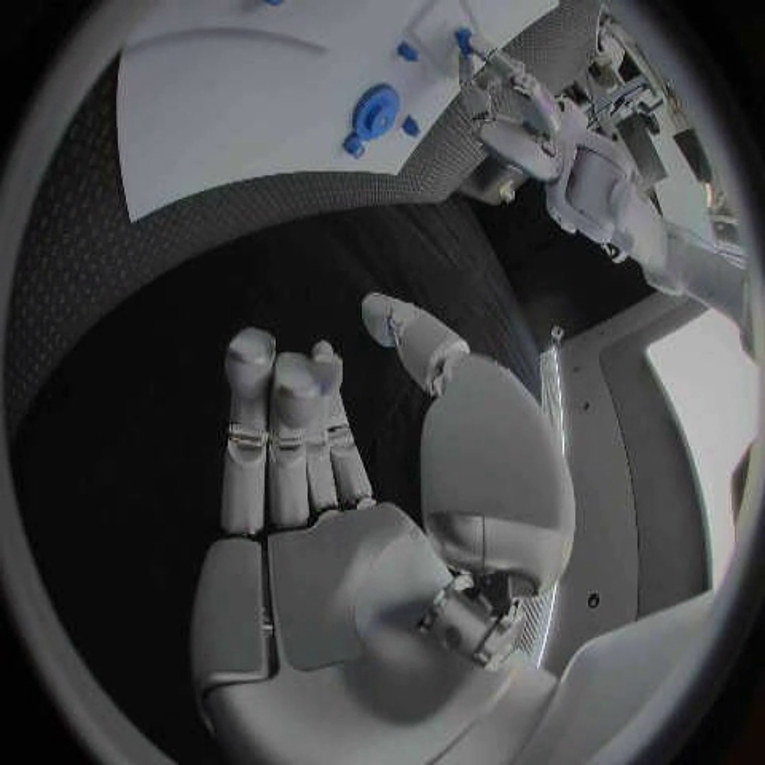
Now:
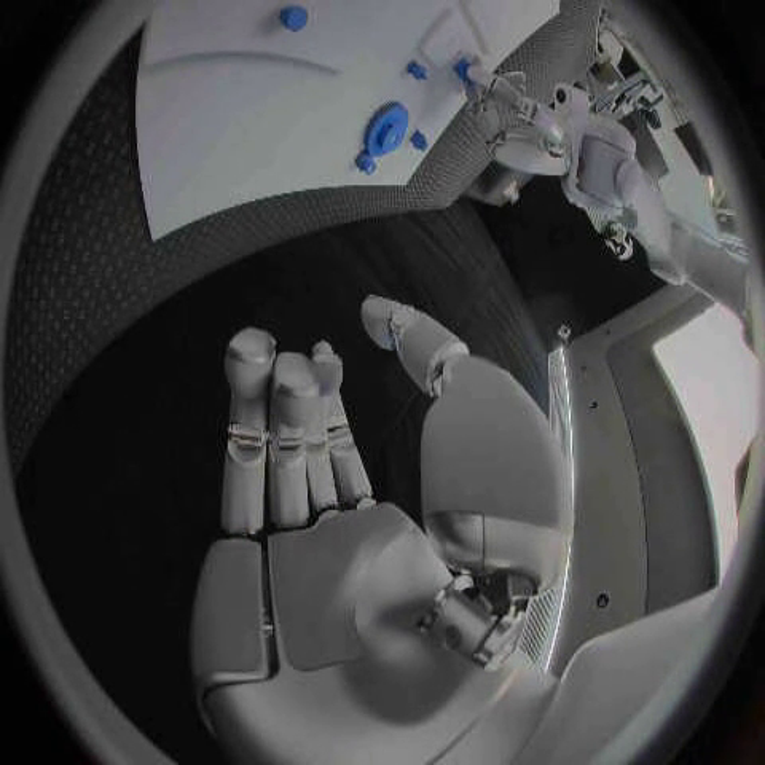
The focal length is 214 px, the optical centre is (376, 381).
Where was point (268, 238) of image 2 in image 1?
[253, 222]
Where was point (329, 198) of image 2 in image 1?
[316, 183]
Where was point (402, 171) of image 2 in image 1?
[393, 158]
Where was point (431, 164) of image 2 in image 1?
[423, 155]
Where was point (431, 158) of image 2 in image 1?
[423, 148]
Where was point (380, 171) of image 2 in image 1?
[368, 156]
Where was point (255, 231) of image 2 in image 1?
[239, 215]
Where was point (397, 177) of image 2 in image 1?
[388, 165]
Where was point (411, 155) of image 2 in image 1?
[403, 141]
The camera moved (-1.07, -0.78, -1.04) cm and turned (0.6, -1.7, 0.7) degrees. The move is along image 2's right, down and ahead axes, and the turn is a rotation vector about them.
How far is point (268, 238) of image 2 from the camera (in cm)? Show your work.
In image 1: (253, 222)
Lens distortion: too large to triangulate
Depth: about 22.2 cm
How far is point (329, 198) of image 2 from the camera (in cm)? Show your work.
In image 1: (316, 183)
Lens distortion: too large to triangulate
Depth: about 24.5 cm
